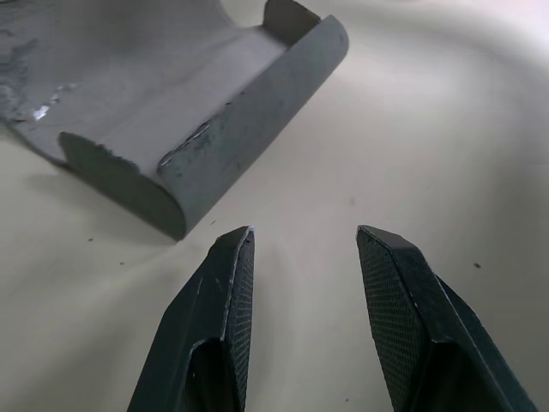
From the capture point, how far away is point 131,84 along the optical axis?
17.7 cm

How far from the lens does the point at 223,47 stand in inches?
8.26

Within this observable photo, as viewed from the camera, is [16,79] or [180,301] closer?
[180,301]

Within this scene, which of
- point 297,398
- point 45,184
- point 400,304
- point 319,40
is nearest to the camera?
point 400,304

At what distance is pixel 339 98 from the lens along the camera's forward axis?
20.5 cm

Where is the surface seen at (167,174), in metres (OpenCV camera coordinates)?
(-0.036, -0.011, 0.112)

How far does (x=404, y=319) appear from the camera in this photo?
67mm

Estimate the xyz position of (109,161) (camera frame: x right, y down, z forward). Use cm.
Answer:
(-5.9, -1.6, 12.0)

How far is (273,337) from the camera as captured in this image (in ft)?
0.368

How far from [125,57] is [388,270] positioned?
18.1 cm

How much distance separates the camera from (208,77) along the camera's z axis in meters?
0.191

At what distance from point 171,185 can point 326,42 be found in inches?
4.90

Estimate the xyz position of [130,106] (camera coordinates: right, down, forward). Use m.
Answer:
(-0.072, -0.050, 0.168)

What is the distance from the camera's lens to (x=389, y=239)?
3.40 inches

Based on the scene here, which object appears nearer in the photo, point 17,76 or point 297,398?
point 297,398

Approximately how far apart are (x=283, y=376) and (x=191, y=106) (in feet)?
0.442

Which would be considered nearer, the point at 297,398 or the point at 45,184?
the point at 297,398

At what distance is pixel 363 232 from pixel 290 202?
0.051 metres

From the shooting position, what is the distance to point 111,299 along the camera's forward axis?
0.371 ft

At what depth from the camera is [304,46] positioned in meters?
0.171

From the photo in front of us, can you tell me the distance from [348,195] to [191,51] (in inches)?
5.09

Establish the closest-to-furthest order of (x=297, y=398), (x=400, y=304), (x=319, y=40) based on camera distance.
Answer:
(x=400, y=304), (x=297, y=398), (x=319, y=40)

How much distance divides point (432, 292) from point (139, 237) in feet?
0.344
